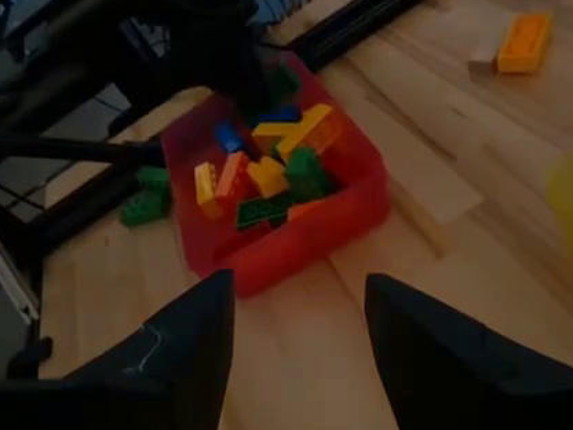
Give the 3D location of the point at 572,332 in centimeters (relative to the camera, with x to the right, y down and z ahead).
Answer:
(18.0, 7.4, 29.1)

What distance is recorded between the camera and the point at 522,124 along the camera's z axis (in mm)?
403

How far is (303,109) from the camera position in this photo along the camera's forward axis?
0.503 m

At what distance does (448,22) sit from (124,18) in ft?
1.912

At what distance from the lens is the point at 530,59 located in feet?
1.383

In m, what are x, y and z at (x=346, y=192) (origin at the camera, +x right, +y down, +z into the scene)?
(0.048, -0.018, 0.364)

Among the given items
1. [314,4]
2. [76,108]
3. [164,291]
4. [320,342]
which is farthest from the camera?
[76,108]

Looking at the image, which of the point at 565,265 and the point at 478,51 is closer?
the point at 565,265

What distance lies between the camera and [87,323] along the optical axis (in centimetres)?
48.6

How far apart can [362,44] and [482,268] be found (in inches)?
14.10

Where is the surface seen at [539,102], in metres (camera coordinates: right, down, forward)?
(0.226, -0.101, 0.410)

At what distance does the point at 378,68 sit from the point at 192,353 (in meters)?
0.526

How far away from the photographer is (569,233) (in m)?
0.309

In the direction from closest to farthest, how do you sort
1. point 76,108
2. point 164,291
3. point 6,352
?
1. point 164,291
2. point 6,352
3. point 76,108

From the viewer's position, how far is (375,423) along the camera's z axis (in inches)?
12.04

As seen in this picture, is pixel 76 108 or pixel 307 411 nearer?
pixel 307 411

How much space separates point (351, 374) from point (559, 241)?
0.177m

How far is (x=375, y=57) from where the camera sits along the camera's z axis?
55.6cm

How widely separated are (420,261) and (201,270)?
180 mm

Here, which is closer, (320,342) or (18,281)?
(320,342)

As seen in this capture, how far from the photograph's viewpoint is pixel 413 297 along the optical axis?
0.296 feet

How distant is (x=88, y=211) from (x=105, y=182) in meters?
0.047

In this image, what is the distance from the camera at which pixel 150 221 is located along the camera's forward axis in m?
0.547
